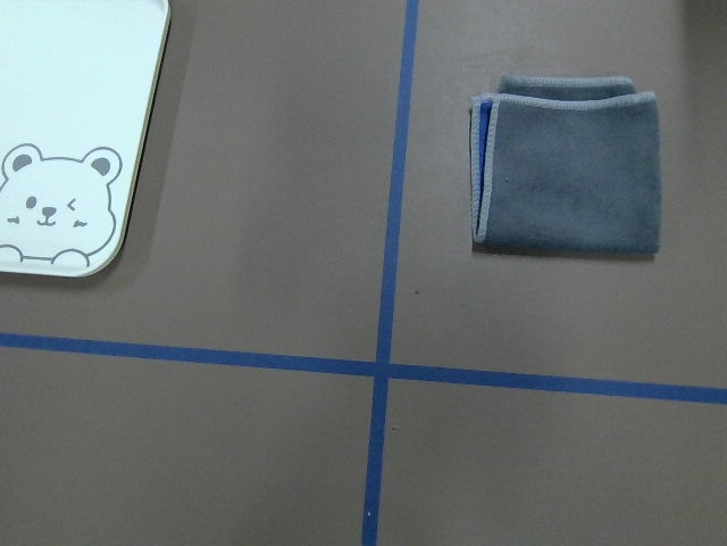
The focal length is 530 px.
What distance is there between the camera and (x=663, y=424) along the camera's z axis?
13.40 inches

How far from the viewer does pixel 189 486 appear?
0.357 m

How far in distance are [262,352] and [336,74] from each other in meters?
0.228

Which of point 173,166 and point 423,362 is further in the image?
point 173,166

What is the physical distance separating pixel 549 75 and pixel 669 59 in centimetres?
9.2

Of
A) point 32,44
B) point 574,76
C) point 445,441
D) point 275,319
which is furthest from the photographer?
point 32,44

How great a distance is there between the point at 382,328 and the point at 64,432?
9.41 inches

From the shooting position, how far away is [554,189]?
375 mm

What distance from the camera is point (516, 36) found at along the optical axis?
41.9 cm

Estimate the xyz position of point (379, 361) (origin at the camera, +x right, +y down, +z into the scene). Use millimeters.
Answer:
(11, 63, 367)

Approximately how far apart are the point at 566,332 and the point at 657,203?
0.360 ft

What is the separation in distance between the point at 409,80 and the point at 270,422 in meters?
0.281

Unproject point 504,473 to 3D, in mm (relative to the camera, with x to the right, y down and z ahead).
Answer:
(91, 132, 342)

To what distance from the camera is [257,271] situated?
1.282 ft

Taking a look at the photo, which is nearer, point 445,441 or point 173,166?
point 445,441

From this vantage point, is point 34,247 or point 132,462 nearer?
point 132,462

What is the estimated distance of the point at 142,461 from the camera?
0.364 metres

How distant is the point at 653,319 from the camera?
357mm

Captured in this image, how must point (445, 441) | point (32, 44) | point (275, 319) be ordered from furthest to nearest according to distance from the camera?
point (32, 44) → point (275, 319) → point (445, 441)

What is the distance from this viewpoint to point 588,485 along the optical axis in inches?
13.21

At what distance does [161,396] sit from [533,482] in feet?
0.853

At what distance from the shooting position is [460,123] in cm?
40.5

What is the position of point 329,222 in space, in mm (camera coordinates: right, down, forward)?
(-26, -37, 395)
